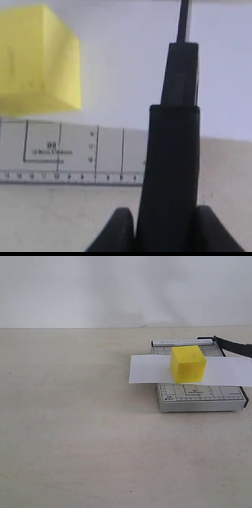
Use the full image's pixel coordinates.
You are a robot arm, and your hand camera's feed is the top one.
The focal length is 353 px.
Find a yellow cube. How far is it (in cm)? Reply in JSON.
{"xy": [18, 62], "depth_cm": 21.1}
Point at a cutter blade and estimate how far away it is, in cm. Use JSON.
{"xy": [170, 155], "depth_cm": 10.3}
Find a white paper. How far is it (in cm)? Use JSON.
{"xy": [128, 54], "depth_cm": 26.4}
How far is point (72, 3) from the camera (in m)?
0.279
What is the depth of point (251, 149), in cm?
27.4
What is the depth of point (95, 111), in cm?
26.2
